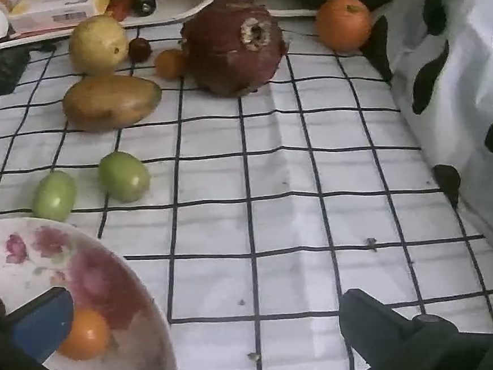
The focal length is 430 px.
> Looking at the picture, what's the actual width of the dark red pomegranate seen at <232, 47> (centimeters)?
7.3 centimeters
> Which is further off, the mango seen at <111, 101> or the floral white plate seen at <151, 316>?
the mango
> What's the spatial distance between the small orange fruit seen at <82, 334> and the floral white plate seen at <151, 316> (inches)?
1.4 inches
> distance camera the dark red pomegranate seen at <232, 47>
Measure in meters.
0.283 meters
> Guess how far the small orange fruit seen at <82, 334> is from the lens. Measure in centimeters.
18.6 centimeters
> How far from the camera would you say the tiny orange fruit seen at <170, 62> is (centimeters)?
33.7 centimeters
